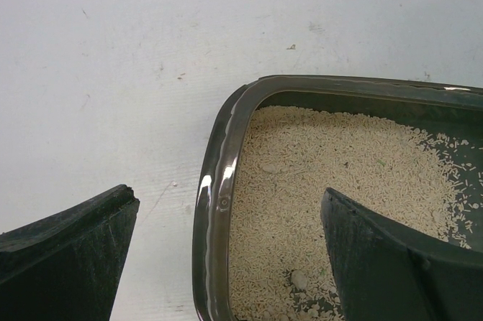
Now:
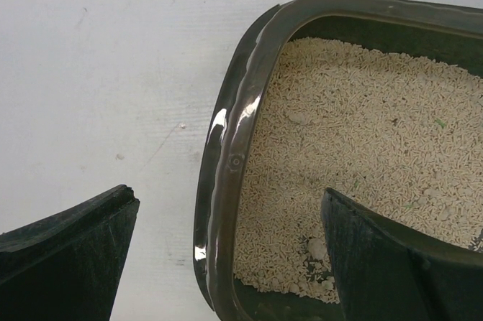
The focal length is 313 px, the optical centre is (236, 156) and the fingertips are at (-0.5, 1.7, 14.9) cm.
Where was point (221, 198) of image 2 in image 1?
[214, 233]
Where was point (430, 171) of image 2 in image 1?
[380, 202]
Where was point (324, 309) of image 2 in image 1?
out of view
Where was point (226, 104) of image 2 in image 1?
[211, 162]
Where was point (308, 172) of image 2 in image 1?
[283, 212]
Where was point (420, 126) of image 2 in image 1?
[366, 166]
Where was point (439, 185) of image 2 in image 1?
[389, 212]
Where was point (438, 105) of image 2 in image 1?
[377, 149]
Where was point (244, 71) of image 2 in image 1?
[224, 135]
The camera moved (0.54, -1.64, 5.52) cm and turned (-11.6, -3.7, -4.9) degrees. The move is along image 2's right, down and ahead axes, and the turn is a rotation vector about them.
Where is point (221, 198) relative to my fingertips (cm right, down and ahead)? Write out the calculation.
Match in image 1: (214, 233)
Lens distortion: small
Corrected for the turn = (214, 233) rotated by (11.6, 3.7, 4.9) degrees = (231, 167)
Disparity in y = 167 - 198 = -31 px
Pixels from centre = 167 - 156 = 11 px
Depth = (focal length * move down - pixels from centre * move ahead) / disparity = (313 * (-1.64) - 11 * 5.52) / (-31) = (-513.32 - 60.72) / (-31) = -574.04 / (-31) = 18.5 cm
Right of the camera = (x - centre x) * depth / focal length = (221 - 236) * 18.5 / 313 = -0.9 cm
Down from the camera = (y - centre y) * depth / focal length = (198 - 156) * 18.5 / 313 = 2.5 cm
Offset = (right, down, depth) - fingertips = (-0.9, 2.5, 18.5) - (-0.5, 1.7, 14.9) = (-0.4, 0.8, 3.6) cm
Between the fingers? no
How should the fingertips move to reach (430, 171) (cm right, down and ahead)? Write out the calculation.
Match in image 1: (380, 202)
Lens distortion: small
Corrected for the turn = (380, 202) rotated by (11.6, 3.7, 4.9) degrees = (401, 152)
Disparity in x = 401 - 430 = -29 px
Pixels from centre = 401 - 236 = 165 px
Depth = (focal length * move right - pixels from centre * move ahead) / disparity = (313 * 0.54 - 165 * 5.52) / (-29) = (169.02 - 910.8) / (-29) = -741.78 / (-29) = 25.6 cm
Right of the camera ~ 16.0 cm
Down from the camera ~ 1.3 cm
Offset = (right, down, depth) - fingertips = (16.0, 1.3, 25.6) - (-0.5, 1.7, 14.9) = (16.5, -0.4, 10.7) cm
Between the fingers? no
